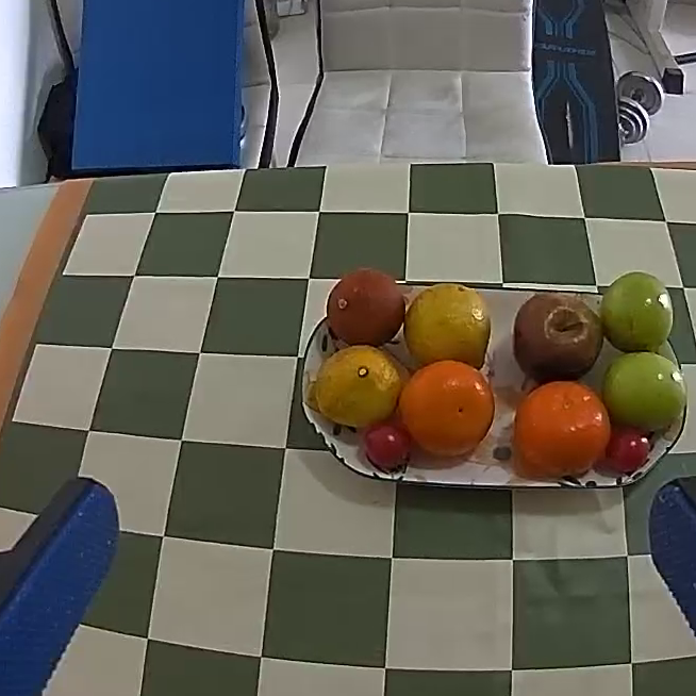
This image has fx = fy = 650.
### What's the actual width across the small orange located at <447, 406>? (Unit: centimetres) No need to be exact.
6 centimetres

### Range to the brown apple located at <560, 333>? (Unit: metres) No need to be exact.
0.43 metres

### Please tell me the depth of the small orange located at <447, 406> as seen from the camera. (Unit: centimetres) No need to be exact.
40 centimetres

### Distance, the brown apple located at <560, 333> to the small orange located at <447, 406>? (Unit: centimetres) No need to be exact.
9 centimetres

